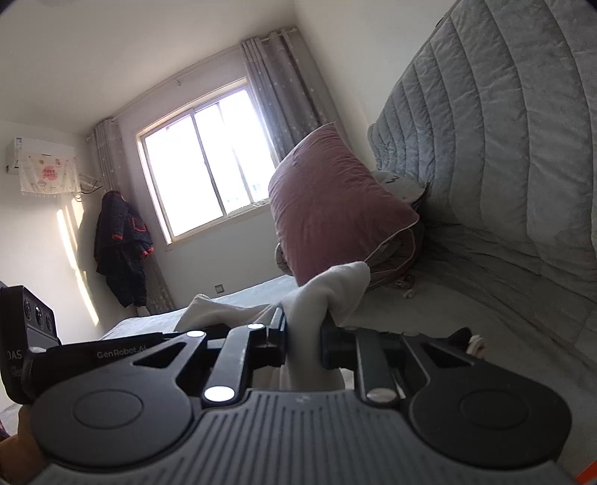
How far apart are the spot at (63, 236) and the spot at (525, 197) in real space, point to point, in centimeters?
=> Approximately 310.9 centimeters.
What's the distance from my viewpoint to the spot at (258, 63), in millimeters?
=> Approximately 2273 millimeters.
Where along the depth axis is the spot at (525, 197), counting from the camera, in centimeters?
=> Approximately 34.7 centimeters.
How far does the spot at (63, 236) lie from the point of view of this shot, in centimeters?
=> Approximately 194.8 centimeters.
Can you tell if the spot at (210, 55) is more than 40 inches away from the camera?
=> Yes.
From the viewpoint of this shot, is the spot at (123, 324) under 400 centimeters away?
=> Yes.
